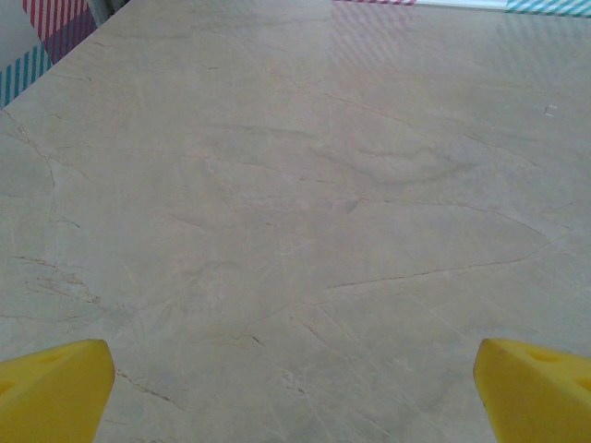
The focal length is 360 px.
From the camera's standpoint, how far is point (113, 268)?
176 mm

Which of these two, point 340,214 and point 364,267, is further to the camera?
point 340,214

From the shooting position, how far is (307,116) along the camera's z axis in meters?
0.253

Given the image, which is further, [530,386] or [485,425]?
[485,425]

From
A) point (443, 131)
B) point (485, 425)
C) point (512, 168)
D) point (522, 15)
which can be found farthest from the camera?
point (522, 15)

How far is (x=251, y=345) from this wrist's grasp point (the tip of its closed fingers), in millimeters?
64

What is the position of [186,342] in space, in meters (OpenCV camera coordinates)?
(-0.044, 0.051, 0.153)

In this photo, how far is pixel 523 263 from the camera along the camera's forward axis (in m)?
0.177

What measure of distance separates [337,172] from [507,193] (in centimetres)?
9.8

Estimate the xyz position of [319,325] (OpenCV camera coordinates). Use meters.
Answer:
(0.013, 0.045, 0.158)

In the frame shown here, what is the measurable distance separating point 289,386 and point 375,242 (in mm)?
82

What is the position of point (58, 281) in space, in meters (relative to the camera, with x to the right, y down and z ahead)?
(-0.111, 0.028, 0.172)

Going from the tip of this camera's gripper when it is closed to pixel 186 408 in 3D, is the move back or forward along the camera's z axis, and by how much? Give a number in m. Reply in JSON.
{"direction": "forward", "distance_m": 0.045}

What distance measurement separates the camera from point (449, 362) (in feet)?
0.485

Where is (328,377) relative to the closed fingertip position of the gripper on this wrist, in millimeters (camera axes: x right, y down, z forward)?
(14, 27, 51)

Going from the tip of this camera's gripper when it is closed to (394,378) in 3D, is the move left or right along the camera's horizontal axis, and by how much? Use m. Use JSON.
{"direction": "right", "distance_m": 0.041}

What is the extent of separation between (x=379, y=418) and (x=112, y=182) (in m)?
0.187

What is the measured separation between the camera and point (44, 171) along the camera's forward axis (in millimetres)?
220

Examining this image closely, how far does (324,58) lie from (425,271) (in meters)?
0.212

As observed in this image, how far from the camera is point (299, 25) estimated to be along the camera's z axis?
346mm

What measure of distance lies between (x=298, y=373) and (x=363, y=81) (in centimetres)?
22.5

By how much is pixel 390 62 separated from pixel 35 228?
28.0cm

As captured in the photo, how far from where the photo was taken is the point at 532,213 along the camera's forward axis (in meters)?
0.197

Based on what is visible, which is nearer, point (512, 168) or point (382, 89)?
point (512, 168)

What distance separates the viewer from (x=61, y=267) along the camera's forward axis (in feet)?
0.580

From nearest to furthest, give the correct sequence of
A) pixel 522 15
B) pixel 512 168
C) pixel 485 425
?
pixel 485 425, pixel 512 168, pixel 522 15

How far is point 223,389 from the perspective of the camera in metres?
0.142
